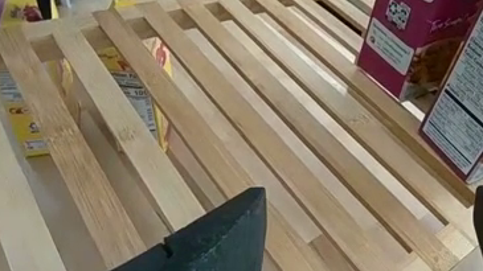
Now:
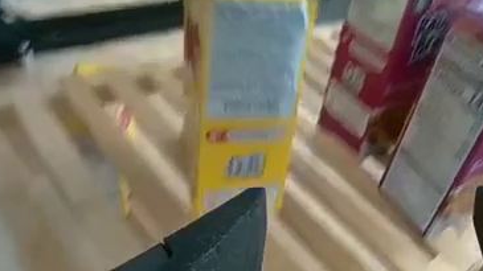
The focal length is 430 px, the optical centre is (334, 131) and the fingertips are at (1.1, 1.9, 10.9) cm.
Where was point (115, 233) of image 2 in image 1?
[155, 166]
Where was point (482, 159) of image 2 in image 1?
out of view
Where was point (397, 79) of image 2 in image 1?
[446, 14]
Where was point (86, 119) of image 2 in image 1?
[124, 53]
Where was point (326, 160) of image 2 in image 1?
[364, 101]
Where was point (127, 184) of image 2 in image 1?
[165, 118]
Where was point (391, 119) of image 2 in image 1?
[436, 58]
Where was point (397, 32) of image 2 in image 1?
out of view
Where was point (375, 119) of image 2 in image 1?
[419, 58]
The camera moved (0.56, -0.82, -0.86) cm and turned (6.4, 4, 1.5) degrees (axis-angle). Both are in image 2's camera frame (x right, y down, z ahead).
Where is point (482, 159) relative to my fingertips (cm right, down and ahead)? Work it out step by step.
Same point in image 1: out of view, so can't triangulate
Depth ≈ 20.8 cm
Right of the camera = (x - centre x) × depth / focal length = (482 - 334) × 20.8 / 430 = 7.2 cm
Down from the camera = (y - centre y) × depth / focal length = (159 - 131) × 20.8 / 430 = 1.4 cm
Offset = (right, down, depth) - fingertips = (7.2, 1.4, 20.8) - (1.1, 1.9, 10.9) = (6.1, -0.5, 9.9) cm
Between the fingers? no
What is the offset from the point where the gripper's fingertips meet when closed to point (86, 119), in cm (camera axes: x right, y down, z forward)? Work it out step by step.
Same point in image 1: (124, 53)
Lens distortion: small, but the point shifts too little to triangulate reliably
Depth ≈ 25.4 cm
Right of the camera ≈ -14.8 cm
Down from the camera ≈ -0.7 cm
Offset = (right, down, depth) - fingertips = (-14.8, -0.7, 25.4) - (1.1, 1.9, 10.9) = (-15.9, -2.6, 14.5) cm
Between the fingers? no
